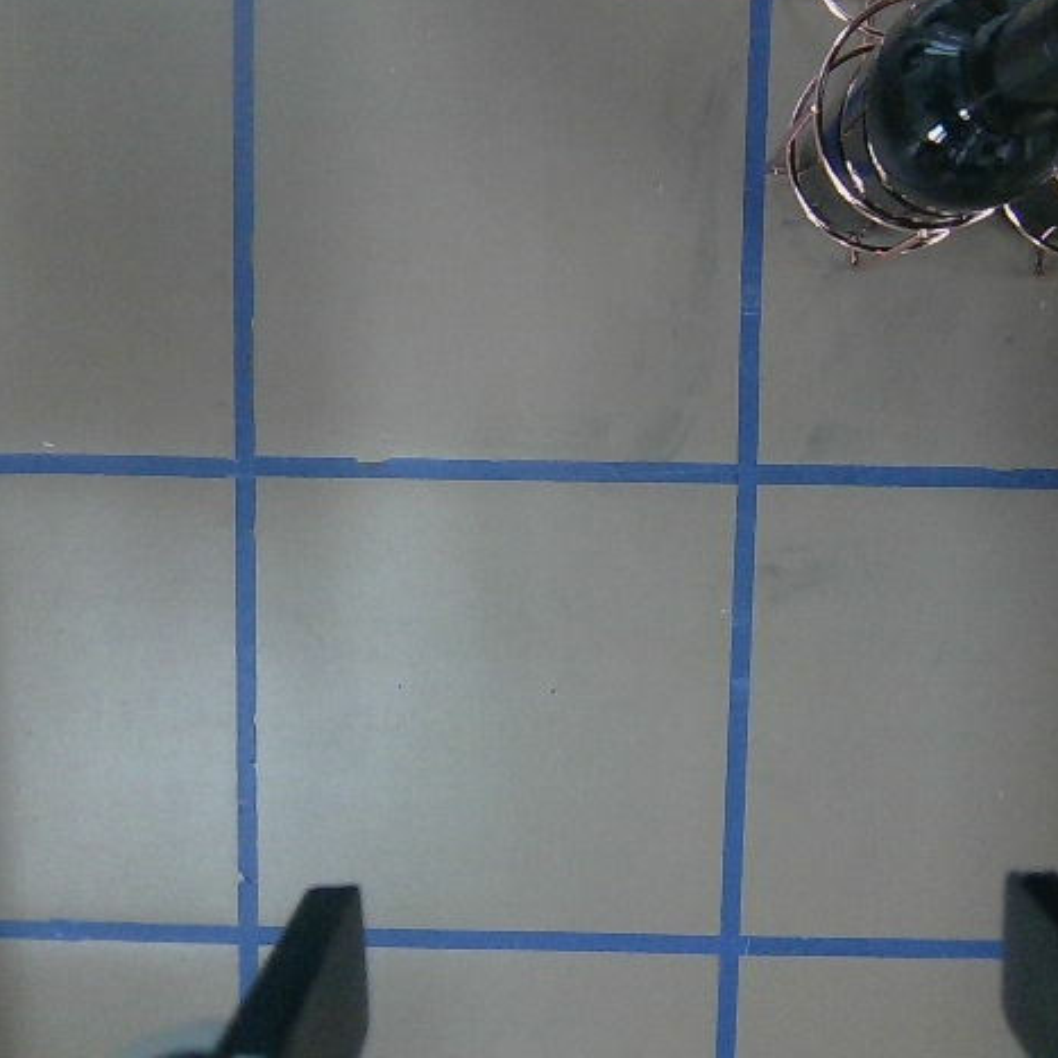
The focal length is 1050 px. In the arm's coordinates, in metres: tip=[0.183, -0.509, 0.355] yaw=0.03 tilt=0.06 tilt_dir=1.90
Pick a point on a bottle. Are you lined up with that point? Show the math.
Bottle: at (948, 128)
Going straight down, the gripper lands at: (638, 605)
Offset right in the image ≈ 0.096 m
Offset up in the image ≈ 0.171 m
Image right, in the arm's axes = (cos(yaw), sin(yaw)) = (cos(0.03), sin(0.03)) = (1.000, 0.030)
Image up, in the arm's axes = (-sin(yaw), cos(yaw)) = (-0.030, 1.000)
Move = offset right × image right + offset up × image up = 0.096 × (1.000, 0.030) + 0.171 × (-0.030, 1.000) = (0.091, 0.174) m
Target = tip + move = (0.183, -0.509) + (0.091, 0.174) = (0.274, -0.335) m
Distance to move = √(0.091² + 0.174²) = 0.196 m
Lined up (within 0.02 m)? 0.196 ≥ 0.02, so no
